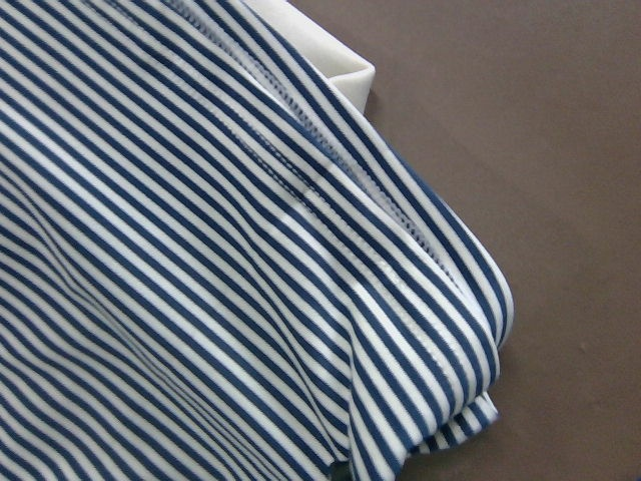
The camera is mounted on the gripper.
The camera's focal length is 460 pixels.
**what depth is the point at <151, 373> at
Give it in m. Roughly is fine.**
0.18 meters

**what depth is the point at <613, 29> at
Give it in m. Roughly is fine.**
0.18 meters

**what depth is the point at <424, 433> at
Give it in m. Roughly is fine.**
0.15 meters

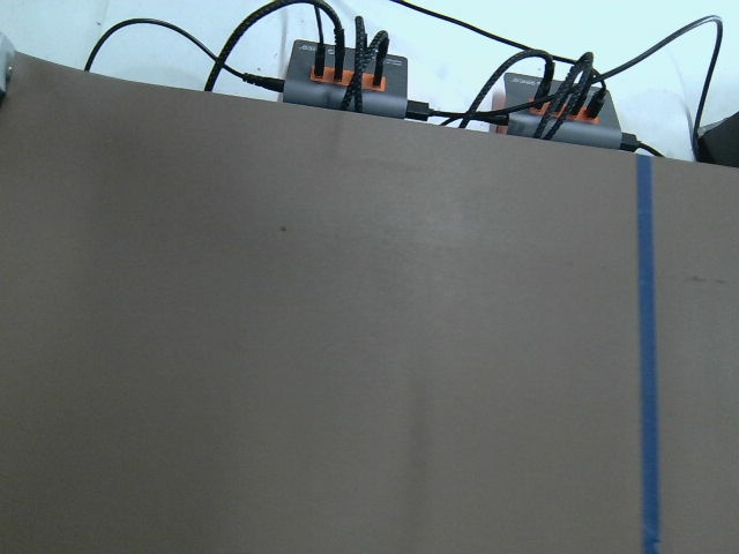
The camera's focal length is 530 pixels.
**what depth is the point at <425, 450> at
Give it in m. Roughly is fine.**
0.27 meters

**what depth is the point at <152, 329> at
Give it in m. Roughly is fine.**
0.27 meters

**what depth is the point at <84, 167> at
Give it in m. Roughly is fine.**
0.29 meters

